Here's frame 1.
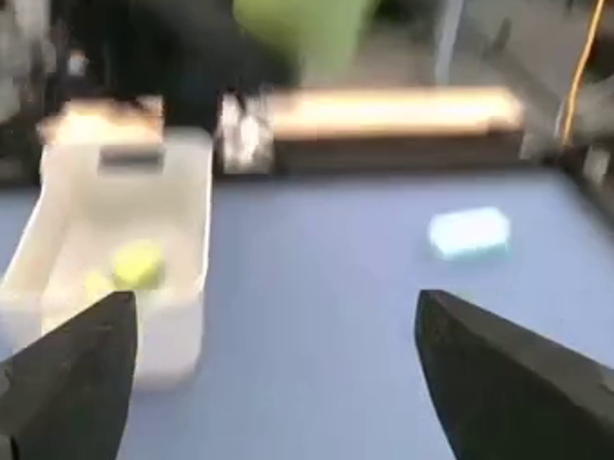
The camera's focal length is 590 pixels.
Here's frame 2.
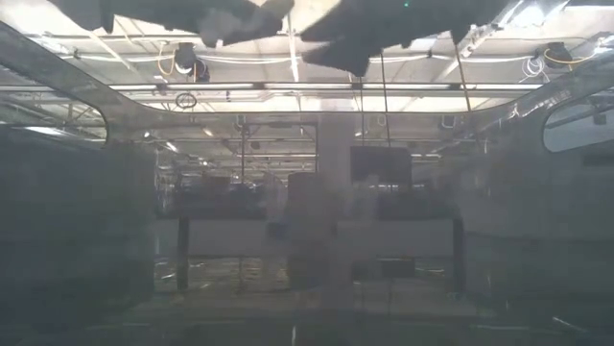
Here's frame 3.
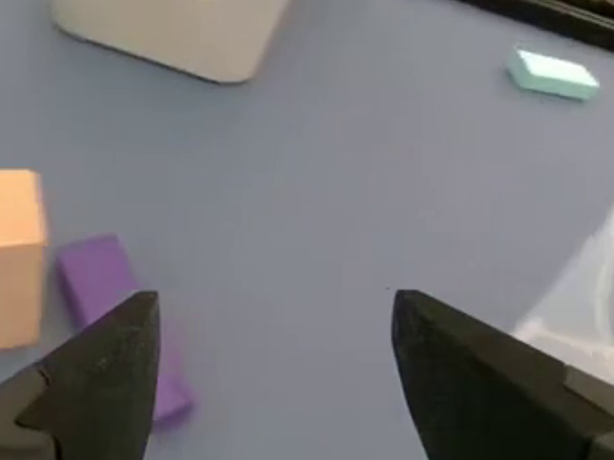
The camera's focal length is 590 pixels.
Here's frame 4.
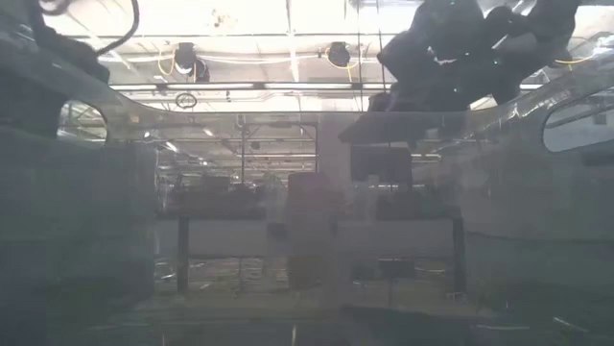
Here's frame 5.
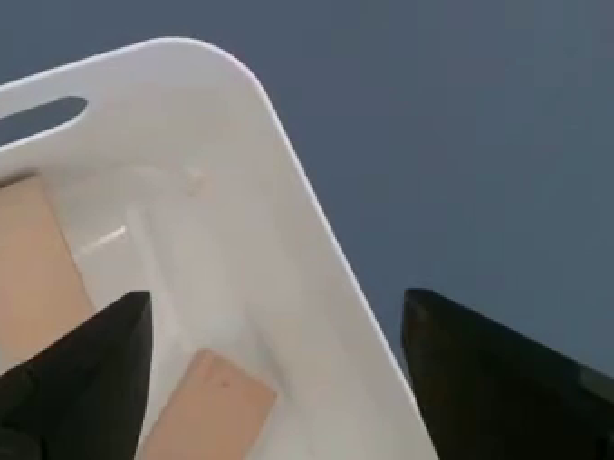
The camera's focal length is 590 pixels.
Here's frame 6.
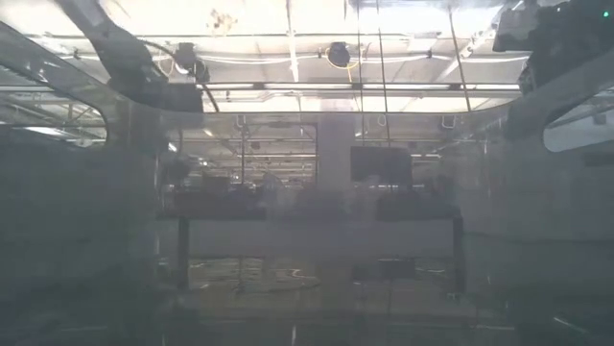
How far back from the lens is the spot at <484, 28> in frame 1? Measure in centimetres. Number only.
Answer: 330.4
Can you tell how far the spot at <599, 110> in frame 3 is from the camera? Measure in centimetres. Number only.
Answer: 47.7
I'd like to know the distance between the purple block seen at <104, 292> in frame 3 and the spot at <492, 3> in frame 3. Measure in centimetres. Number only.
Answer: 46.2
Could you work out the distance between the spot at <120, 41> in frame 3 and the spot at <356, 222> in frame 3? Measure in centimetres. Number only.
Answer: 16.0
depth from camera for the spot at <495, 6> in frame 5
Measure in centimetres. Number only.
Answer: 29.8
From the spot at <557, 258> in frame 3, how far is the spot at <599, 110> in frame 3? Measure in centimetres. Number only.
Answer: 19.8
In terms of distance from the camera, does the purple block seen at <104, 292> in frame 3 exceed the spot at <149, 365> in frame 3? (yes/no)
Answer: yes
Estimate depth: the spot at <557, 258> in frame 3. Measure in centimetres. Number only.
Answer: 33.4
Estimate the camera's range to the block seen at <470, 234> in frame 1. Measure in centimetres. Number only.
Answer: 50.0
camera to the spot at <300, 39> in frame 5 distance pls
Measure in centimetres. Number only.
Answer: 25.4
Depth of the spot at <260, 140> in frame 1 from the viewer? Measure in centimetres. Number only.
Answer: 58.7
